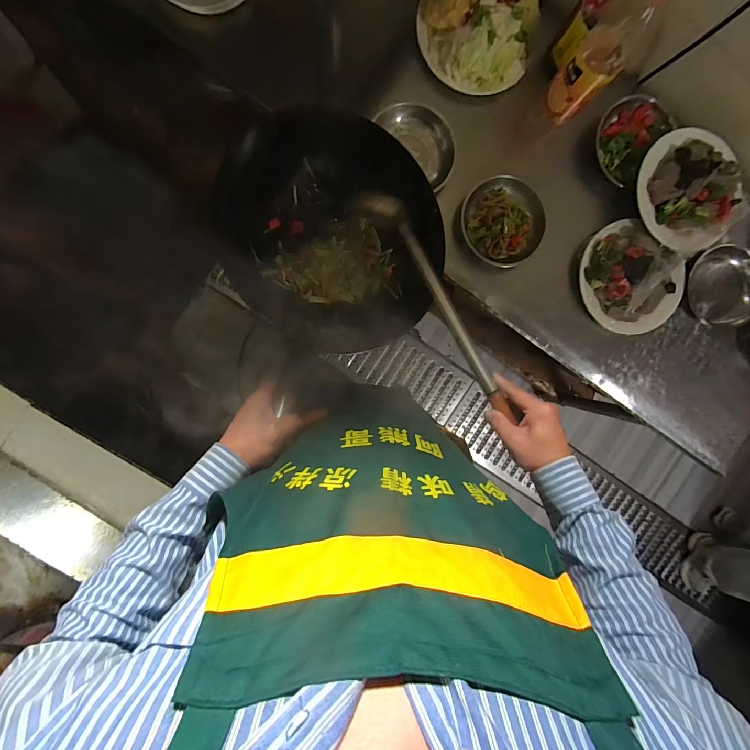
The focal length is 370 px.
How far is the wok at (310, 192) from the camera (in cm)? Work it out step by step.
Opposite edges: (330, 110), (330, 352)
True span ~ 43.6 cm
Apparent span = 352 - 110 = 242 px
Depth = focal length * true span / apparent span = 370 * 43.6 / 242 = 66.7 cm
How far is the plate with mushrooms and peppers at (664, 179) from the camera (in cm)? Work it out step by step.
Opposite edges: (689, 126), (689, 256)
True span ~ 26.4 cm
Apparent span = 256 - 126 = 130 px
Depth = focal length * true span / apparent span = 370 * 26.4 / 130 = 75.1 cm
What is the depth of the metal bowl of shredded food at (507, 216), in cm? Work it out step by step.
Opposite edges: (502, 175), (503, 269)
True span ~ 19.9 cm
Apparent span = sqrt((503 - 502)**2 + (269 - 175)**2) = 94 px
Depth = focal length * true span / apparent span = 370 * 19.9 / 94 = 78.3 cm
